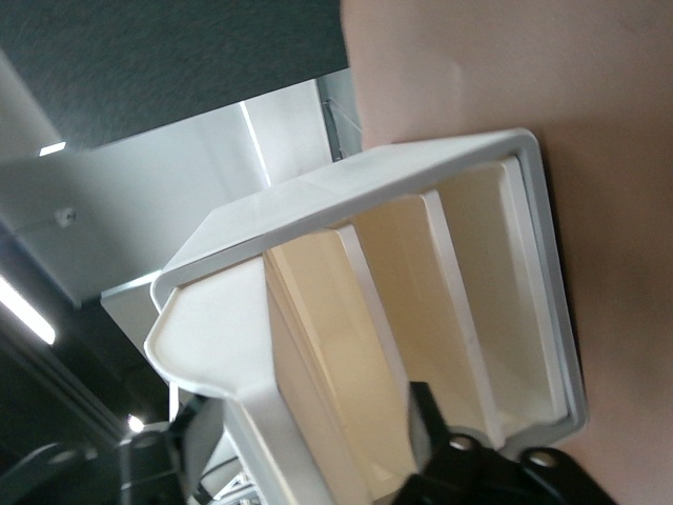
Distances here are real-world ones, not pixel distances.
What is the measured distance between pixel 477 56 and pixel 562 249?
17.6 centimetres

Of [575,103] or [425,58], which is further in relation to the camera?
[425,58]

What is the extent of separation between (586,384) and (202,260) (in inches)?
13.40

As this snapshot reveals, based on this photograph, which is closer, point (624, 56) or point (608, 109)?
point (624, 56)

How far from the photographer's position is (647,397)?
0.292 meters

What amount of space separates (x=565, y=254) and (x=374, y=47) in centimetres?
38.4

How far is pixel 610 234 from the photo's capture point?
271 millimetres

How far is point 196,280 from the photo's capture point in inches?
10.69

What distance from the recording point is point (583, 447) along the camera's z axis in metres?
0.401

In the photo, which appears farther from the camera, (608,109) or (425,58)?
(425,58)

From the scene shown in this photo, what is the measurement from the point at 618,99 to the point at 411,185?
0.128 metres

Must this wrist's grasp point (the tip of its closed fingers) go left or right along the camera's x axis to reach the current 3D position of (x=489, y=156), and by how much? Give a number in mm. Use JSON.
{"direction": "right", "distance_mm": 117}

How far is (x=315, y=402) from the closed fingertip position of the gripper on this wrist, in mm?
71

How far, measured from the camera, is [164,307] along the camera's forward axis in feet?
0.792

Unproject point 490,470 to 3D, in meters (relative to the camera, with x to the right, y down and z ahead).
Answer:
(0.040, 0.056, 0.107)

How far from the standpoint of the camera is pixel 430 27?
1.303 ft

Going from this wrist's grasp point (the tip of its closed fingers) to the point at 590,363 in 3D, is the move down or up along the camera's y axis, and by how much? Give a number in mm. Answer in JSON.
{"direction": "down", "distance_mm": 28}

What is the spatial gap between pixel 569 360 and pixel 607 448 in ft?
0.300

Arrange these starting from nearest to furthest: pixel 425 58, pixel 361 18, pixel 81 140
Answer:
pixel 425 58, pixel 361 18, pixel 81 140

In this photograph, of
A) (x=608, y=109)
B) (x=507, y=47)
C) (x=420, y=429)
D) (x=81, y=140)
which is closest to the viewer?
(x=420, y=429)

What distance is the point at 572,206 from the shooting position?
0.975 ft

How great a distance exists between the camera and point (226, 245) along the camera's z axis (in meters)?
0.276

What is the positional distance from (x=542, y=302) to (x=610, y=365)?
6.8 centimetres

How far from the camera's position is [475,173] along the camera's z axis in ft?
1.059

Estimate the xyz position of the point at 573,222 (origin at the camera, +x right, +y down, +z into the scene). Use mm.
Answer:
(174, -26, 302)

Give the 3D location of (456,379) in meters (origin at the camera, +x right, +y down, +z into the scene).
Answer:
(0.113, 0.118, 0.393)

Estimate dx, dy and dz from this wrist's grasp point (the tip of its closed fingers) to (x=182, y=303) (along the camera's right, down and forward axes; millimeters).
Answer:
(-83, -35, 77)
